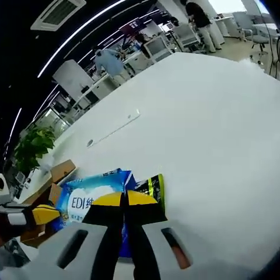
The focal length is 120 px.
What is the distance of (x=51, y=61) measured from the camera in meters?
2.783

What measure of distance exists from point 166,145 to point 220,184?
144 millimetres

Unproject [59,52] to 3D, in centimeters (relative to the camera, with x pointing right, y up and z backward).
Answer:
(-255.9, 295.2, -262.0)

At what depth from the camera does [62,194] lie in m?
0.175

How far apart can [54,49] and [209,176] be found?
14.881 feet

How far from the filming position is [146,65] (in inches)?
96.22

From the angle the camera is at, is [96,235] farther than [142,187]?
No

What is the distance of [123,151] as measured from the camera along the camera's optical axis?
0.334 m

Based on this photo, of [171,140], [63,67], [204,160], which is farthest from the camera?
[63,67]

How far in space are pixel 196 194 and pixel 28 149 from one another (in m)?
0.815

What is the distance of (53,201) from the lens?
0.215 metres

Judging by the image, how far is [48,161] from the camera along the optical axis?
2.117ft

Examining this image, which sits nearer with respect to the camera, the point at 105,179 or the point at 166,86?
the point at 105,179

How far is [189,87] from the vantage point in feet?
1.156

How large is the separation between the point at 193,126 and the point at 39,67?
482.5cm

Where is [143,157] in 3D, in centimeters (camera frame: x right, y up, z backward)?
(0.8, -3.9, -27.8)

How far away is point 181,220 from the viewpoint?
0.477 ft
